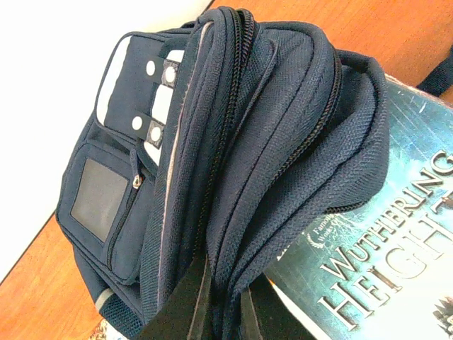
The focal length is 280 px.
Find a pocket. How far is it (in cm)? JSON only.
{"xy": [104, 205], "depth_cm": 32.4}
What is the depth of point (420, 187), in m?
0.117
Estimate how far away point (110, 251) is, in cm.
31.5
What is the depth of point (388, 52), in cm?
31.2
